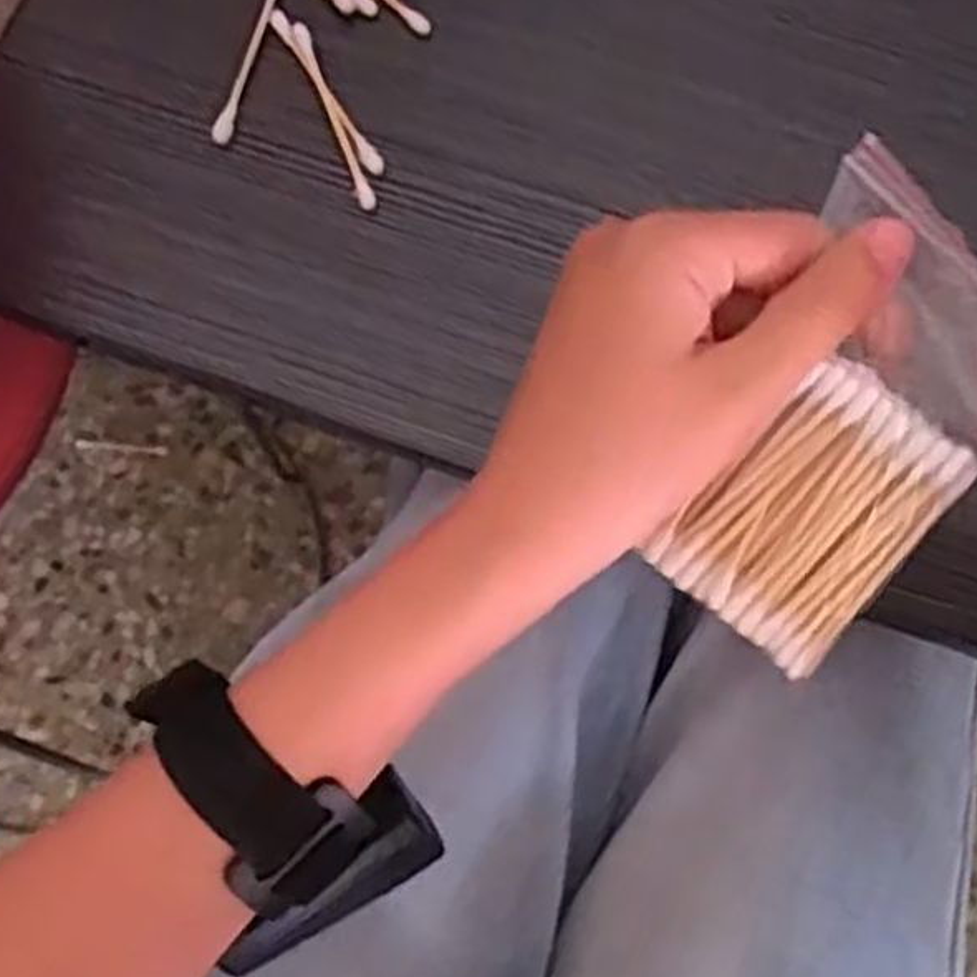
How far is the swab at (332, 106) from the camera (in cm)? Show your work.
Edges: (293, 23), (374, 209)
Real size ≈ 6.7 cm
Size in pixels = √((374 - 293)² + (209 - 23)²) = 203 px
Focal length ≈ 1200 px
Depth = focal length · real size / size in pixels = 1200 · 6.7 / 203 = 39.6 cm
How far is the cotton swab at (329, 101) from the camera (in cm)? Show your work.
Edges: (286, 22), (383, 173)
Real size ≈ 5.9 cm
Size in pixels = √((383 - 286)² + (173 - 22)²) = 179 px
Depth = focal length · real size / size in pixels = 1200 · 5.9 / 179 = 39.6 cm
